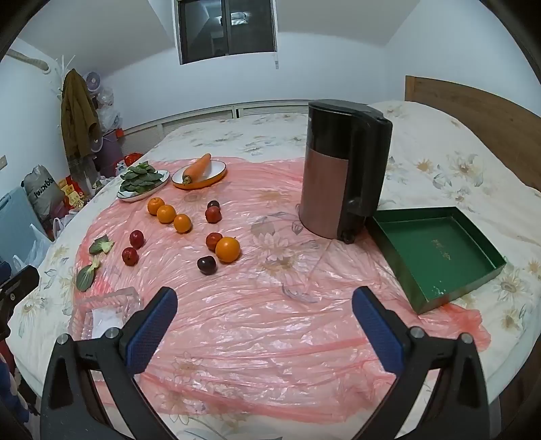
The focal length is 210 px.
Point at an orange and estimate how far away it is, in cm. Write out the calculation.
Pixel: (228, 248)
Edge pixels: (219, 258), (237, 240)
Span in pixels = √((237 − 219)² + (258 − 240)²) = 25 px
Real span ≈ 4.1 cm
Distance = focal length × real span ÷ span in pixels = 210 × 4.1 ÷ 25 = 34.4 cm
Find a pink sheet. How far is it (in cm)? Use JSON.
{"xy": [267, 336], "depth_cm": 21.3}
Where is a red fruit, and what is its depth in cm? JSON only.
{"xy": [130, 256], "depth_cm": 32.5}
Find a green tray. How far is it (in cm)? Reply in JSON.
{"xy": [438, 256], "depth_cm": 29.0}
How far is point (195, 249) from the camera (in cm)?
35.1
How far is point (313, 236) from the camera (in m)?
0.376
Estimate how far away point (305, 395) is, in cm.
15.4
